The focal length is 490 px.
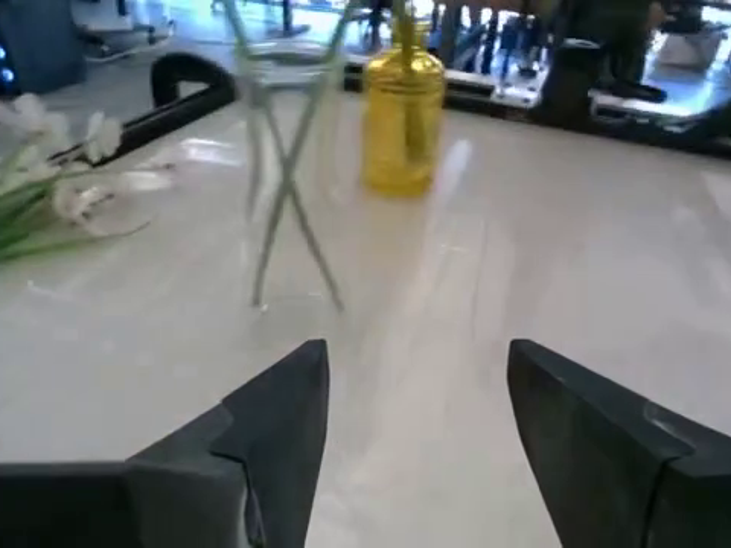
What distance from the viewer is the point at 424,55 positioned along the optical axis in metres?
0.365

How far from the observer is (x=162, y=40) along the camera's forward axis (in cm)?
346.9

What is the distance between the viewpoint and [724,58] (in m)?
2.940

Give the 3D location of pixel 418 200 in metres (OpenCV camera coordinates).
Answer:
(0.043, -0.061, 0.406)

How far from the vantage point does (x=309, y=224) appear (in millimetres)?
367

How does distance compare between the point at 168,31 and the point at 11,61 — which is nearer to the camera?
the point at 11,61

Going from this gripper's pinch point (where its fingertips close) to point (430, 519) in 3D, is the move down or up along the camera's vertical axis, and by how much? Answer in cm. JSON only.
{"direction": "down", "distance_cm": 7.8}

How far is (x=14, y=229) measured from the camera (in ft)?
1.100

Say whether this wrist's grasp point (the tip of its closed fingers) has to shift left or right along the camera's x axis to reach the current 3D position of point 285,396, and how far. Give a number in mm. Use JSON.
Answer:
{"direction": "left", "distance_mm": 24}

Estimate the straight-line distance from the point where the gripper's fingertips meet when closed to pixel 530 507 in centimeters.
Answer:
13.1

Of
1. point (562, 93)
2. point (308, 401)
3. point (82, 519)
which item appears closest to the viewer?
point (82, 519)

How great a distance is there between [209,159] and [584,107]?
15.64 inches

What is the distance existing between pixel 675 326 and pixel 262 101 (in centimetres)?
26.8

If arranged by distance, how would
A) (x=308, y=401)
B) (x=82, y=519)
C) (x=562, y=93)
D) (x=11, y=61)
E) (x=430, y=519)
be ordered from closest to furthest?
(x=82, y=519)
(x=308, y=401)
(x=430, y=519)
(x=562, y=93)
(x=11, y=61)

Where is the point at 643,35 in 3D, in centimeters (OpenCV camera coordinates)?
(28.3, -24.3, 49.6)

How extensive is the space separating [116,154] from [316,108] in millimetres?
308

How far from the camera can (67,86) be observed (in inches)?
107.29

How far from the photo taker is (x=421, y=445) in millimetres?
222

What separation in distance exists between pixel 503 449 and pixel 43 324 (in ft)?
0.817

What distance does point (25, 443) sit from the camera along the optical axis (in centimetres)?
21.3

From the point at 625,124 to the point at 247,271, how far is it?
0.445 meters

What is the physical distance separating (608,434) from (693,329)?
0.281 m

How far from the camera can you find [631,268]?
1.122ft

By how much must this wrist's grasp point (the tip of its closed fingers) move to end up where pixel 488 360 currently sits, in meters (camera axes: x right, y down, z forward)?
(0.055, 0.027, 0.157)

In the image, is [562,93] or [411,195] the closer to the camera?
[411,195]

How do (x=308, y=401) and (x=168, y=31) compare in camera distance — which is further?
(x=168, y=31)

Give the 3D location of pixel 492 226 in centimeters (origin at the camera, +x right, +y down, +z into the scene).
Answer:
(9.8, -3.7, 37.9)
